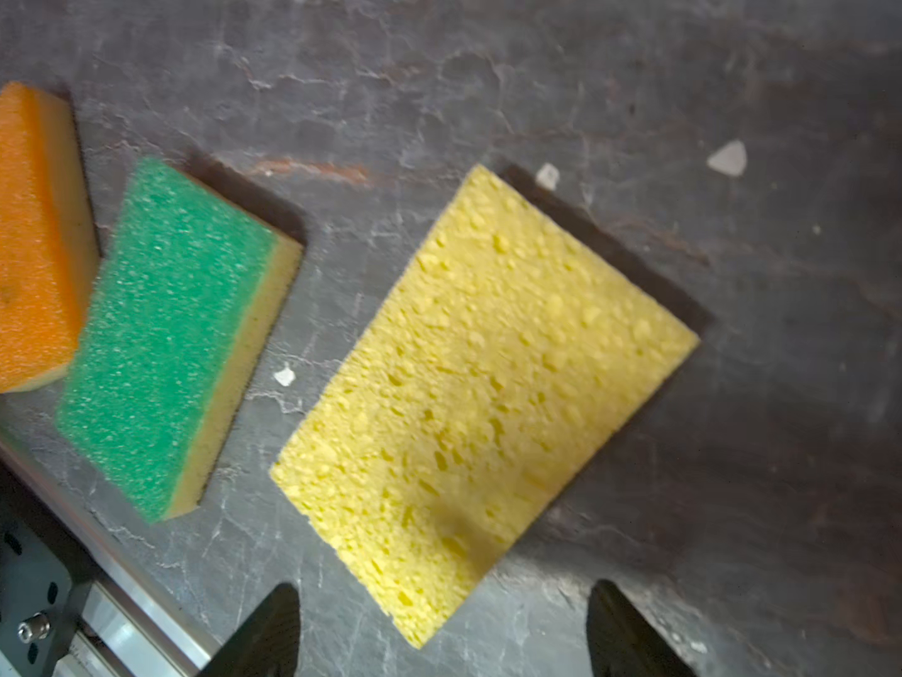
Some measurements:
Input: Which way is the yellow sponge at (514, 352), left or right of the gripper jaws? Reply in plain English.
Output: In the photo, the yellow sponge at (514, 352) is found to the right of the gripper.
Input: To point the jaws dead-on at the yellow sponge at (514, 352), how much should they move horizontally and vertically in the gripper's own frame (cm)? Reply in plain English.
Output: In gripper coordinates, pointing the fingers straight at the yellow sponge at (514, 352) calls for a shift of 2 cm right and 4 cm up.
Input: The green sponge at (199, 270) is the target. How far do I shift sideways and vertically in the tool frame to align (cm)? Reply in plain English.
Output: To center the green sponge at (199, 270) on the tool axis, the gripper moves 8 cm left and 5 cm up.
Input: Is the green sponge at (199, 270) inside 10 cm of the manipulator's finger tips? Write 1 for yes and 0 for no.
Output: 0
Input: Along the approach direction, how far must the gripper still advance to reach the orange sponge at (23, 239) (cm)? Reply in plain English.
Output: Projected onto the approach axis, the distance from the fingertips to the orange sponge at (23, 239) comes to 13 cm.
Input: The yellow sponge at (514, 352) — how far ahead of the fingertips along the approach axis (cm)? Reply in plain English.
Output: To be level with the yellow sponge at (514, 352), the gripper must still advance 5 cm.
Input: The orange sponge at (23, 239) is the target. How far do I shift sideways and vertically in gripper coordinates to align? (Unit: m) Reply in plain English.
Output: The alignment correction needed for the orange sponge at (23, 239) in the tool frame is 0.18 m left and 0.05 m up.
